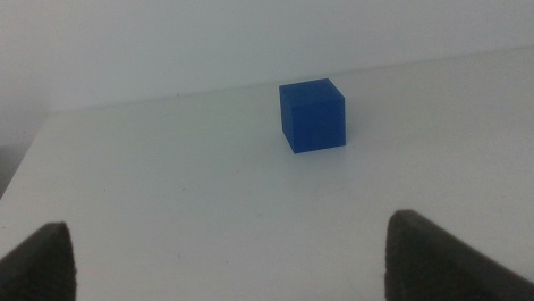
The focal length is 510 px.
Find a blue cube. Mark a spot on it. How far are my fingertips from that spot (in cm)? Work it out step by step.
Where the fingertips would meet: at (239, 248), depth ≈ 11.9 cm
Blue cube: at (312, 99), depth ≈ 47.3 cm
Forward = object depth - fingertip depth = 47.3 - 11.9 = 35.4 cm
Right of the fingertips ≈ 7.9 cm
Down from the fingertips ≈ -5.3 cm
Straight-line distance = √(forward² + right² + down²) = √(35.4² + 7.9² + (-5.3)²) = 36.7 cm
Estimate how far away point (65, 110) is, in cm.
66.4
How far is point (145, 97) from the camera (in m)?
0.660
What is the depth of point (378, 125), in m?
0.523
